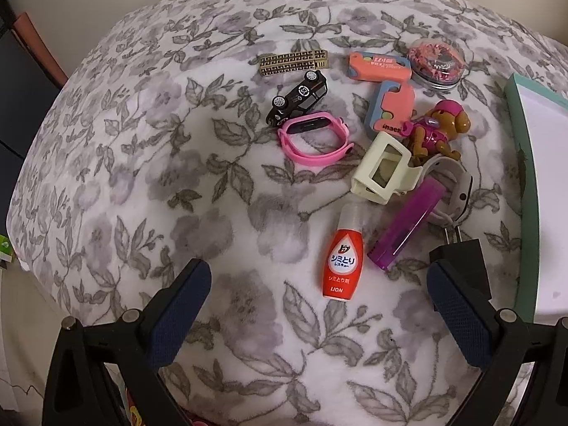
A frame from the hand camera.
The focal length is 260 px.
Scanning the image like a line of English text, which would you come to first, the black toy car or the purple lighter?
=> The black toy car.
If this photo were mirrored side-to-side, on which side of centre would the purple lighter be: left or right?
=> Left.
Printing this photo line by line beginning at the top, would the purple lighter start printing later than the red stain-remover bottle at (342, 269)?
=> No.
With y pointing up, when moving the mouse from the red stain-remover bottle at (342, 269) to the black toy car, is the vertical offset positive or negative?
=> Positive.
